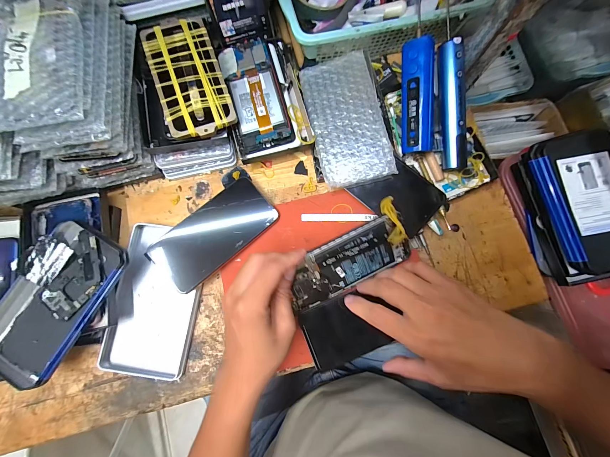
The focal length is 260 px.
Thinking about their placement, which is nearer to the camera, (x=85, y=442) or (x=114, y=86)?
(x=114, y=86)

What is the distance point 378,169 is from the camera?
31.9 cm

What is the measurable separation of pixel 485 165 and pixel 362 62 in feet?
0.71

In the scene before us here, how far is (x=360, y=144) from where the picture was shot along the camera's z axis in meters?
0.33

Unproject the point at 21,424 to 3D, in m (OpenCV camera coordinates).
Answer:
(-0.330, 0.228, 0.300)

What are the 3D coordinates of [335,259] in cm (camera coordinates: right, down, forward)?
(3.5, 3.5, 29.6)

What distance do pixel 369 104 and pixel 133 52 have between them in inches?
11.58

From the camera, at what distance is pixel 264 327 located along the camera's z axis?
240 millimetres

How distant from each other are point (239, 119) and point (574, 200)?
0.44 meters

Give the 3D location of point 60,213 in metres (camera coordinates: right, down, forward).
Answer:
(-0.312, -0.019, 0.329)

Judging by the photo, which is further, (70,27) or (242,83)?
(242,83)

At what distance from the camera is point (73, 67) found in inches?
9.46

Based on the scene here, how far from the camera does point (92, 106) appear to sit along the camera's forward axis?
0.25 m

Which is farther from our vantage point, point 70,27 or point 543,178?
point 543,178

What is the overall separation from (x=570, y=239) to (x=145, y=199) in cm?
55.4

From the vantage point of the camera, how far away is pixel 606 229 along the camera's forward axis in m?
0.32

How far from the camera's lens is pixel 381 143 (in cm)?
32.2

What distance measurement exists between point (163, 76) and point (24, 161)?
17.5cm

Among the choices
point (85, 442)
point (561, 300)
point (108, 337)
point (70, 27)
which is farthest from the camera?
point (85, 442)

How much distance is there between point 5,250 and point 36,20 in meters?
0.25

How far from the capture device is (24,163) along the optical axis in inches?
10.96

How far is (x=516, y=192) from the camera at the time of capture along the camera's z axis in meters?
0.37

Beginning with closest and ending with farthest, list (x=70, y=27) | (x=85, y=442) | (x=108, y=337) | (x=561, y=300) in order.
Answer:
(x=70, y=27), (x=108, y=337), (x=561, y=300), (x=85, y=442)
